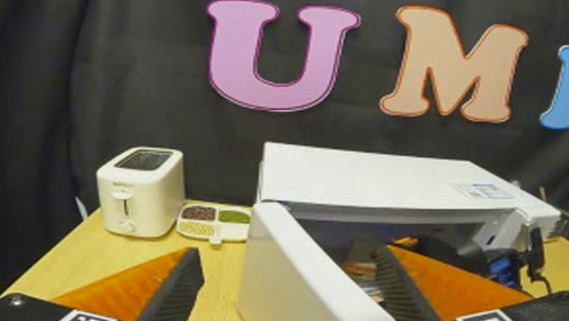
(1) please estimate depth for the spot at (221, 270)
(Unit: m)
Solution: The spot at (221, 270) is at a depth of 0.560 m.
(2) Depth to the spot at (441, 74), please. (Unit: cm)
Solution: Looking through the camera, the spot at (441, 74) is about 68.7 cm away.
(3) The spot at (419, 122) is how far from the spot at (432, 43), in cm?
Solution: The estimated distance from the spot at (419, 122) to the spot at (432, 43) is 20.1 cm.
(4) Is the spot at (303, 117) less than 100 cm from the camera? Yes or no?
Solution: yes
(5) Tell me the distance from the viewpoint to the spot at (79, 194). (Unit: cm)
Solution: The spot at (79, 194) sits 75.9 cm from the camera.
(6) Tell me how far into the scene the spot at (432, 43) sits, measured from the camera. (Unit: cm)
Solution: Along the camera's viewing axis, the spot at (432, 43) is 66.2 cm out.
